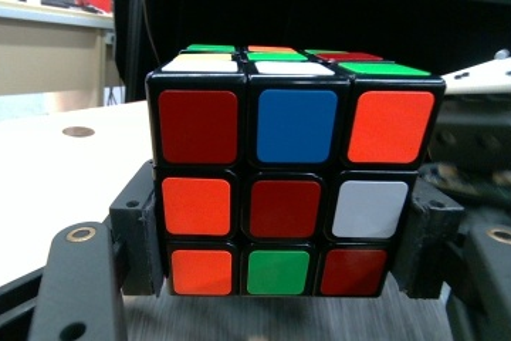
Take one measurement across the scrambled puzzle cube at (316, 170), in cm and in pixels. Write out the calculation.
True size ~ 6.5 cm
Edge pixels: (155, 169), (417, 171)
Apparent size = sqrt((417 - 155)**2 + (171 - 169)**2) = 262 px
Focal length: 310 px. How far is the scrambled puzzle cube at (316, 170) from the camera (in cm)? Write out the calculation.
Depth = focal length * true size / apparent size = 310 * 6.5 / 262 = 7.7 cm
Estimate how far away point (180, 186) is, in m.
0.08
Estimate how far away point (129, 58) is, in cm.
150.0
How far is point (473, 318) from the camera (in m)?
0.06
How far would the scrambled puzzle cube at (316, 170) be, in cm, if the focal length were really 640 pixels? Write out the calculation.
Depth = focal length * true size / apparent size = 640 * 6.5 / 262 = 15.9 cm
